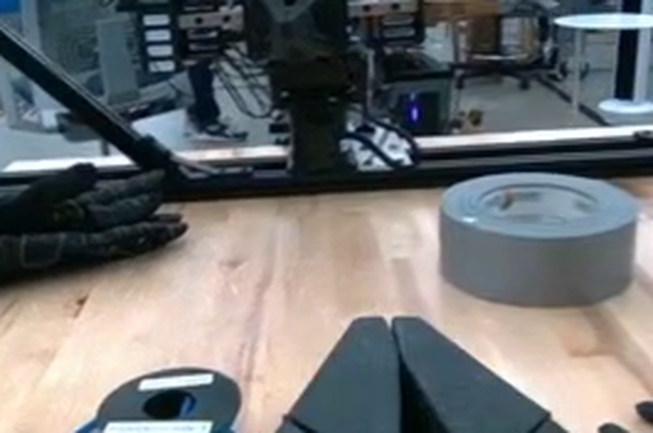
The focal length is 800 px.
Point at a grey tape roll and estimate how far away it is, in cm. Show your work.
Location: (533, 227)
Opposite edges: (442, 239), (634, 239)
Apparent span = 634 - 442 = 192 px
Actual span ≈ 12.4 cm
Distance from the camera = focal length * actual span / apparent span = 800 * 12.4 / 192 = 51.7 cm
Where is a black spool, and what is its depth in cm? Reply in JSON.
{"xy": [166, 417], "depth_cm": 38.4}
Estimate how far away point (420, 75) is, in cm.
253.4
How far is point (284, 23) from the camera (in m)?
0.526
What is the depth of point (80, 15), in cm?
234.9
